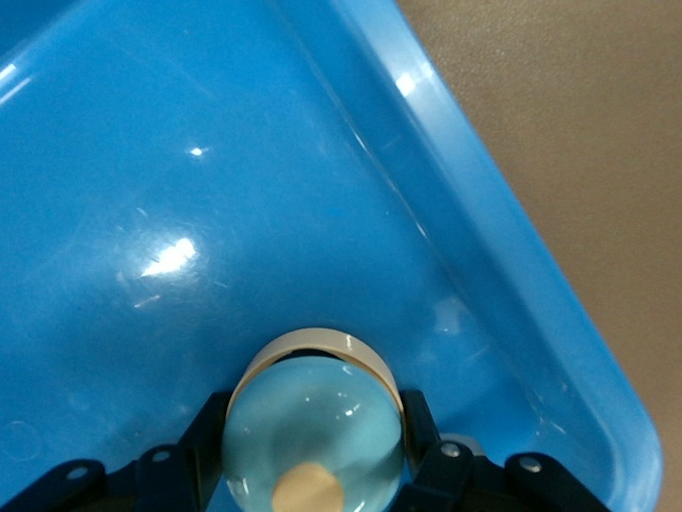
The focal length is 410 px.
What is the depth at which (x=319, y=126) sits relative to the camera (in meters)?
0.137

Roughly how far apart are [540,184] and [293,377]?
10.4 cm

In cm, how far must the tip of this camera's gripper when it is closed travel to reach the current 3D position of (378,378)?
4.3

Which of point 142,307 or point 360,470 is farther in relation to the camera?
point 142,307

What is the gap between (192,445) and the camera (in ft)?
0.389

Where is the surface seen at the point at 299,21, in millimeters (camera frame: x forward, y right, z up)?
(125, -13, 72)

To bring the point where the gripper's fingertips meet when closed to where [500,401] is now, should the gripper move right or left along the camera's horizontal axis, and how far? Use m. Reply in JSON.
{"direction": "right", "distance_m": 0.068}

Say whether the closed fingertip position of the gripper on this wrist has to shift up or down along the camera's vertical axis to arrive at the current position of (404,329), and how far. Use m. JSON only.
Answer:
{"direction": "up", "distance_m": 0.034}

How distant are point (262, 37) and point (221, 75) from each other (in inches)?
0.71

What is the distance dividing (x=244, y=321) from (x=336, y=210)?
0.170 ft

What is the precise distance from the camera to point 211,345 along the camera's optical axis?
15.0 centimetres

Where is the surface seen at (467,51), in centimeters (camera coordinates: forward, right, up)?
(13.5, 4.1, 6.8)

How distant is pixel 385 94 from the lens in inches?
4.26

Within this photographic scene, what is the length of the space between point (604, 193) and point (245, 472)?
147 mm

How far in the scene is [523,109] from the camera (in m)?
0.137

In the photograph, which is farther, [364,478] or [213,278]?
[213,278]

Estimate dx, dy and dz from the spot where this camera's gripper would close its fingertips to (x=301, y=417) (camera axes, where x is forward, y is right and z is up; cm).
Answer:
(-4.6, -0.1, 1.4)

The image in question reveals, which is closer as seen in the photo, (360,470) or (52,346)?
(360,470)

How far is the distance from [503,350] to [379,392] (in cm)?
4.9

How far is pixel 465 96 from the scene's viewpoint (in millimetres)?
137

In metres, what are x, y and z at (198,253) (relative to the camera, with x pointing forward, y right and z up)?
(0.145, -0.051, 0.002)

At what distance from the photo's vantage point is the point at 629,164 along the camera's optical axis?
14.0 centimetres

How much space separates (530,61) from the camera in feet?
0.443

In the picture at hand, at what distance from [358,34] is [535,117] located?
0.231 ft

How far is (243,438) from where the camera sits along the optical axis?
12.0 centimetres
